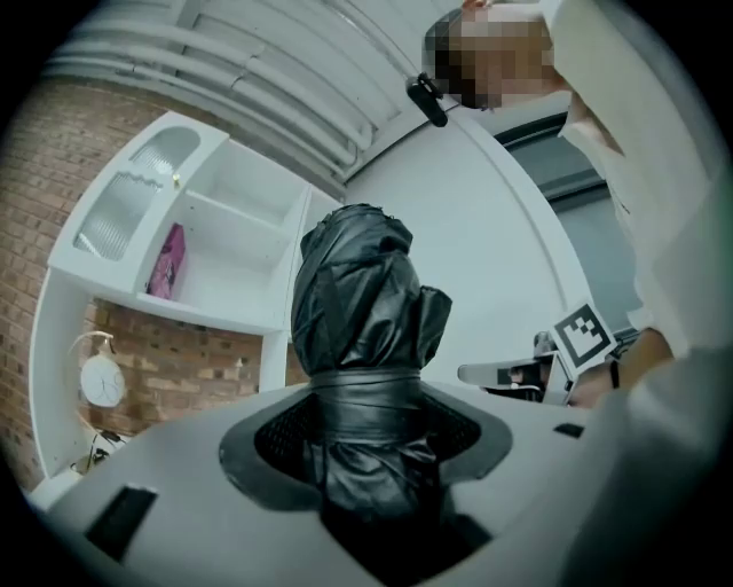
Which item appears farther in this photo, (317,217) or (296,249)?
(317,217)

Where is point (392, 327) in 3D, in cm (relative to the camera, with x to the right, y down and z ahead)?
(1.4, 1.7, 8.6)

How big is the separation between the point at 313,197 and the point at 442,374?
959 mm

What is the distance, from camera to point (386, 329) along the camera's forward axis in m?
0.086

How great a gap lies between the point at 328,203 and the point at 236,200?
0.460 metres

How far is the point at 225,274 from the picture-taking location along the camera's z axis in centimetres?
59.5

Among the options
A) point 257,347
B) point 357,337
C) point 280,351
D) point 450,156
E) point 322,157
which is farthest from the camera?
point 322,157

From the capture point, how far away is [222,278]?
0.585 metres

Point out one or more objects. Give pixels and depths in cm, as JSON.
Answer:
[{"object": "umbrella", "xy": [360, 299], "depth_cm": 8.7}]

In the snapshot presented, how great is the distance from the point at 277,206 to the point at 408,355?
0.985m

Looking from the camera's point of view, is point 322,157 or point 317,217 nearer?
point 317,217

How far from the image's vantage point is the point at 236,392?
0.574 m

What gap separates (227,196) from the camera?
63.0cm

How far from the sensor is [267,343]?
584 mm

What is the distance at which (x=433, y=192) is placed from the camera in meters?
0.824

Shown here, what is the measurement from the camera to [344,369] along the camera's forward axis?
8.7 centimetres

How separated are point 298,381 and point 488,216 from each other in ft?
3.814

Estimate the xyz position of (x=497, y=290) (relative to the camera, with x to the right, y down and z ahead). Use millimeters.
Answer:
(468, -14, 525)
